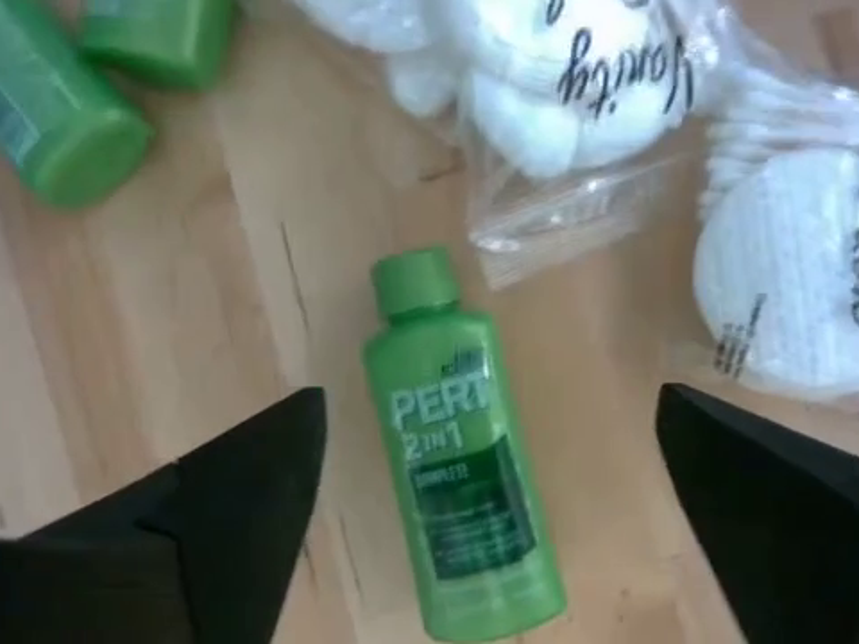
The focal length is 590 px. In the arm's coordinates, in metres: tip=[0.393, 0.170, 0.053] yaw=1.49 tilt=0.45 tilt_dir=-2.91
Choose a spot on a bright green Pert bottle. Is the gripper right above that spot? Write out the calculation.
Bright green Pert bottle: pixel (160, 38)
Spot straight below the gripper: (514, 402)
Gap right in the picture ≈ -0.093 m
Gap up in the picture ≈ 0.096 m
Picture right, in the arm's axes = (cos(yaw), sin(yaw)) = (cos(1.49), sin(1.49)) = (0.081, 0.997)
Picture up, in the arm's axes = (-sin(yaw), cos(yaw)) = (-0.997, 0.081)
Move = gap right * picture right + gap up * picture up = -0.093 * (0.081, 0.997) + 0.096 * (-0.997, 0.081) = (-0.103, -0.085) m
New position = tip + move = (0.393, 0.170) + (-0.103, -0.085) = (0.290, 0.085) m
Length of the move = sqrt((-0.103)^2 + (-0.085)^2) = 0.134 m
Lined up (within 0.02 m)? 0.134 >= 0.02, so no
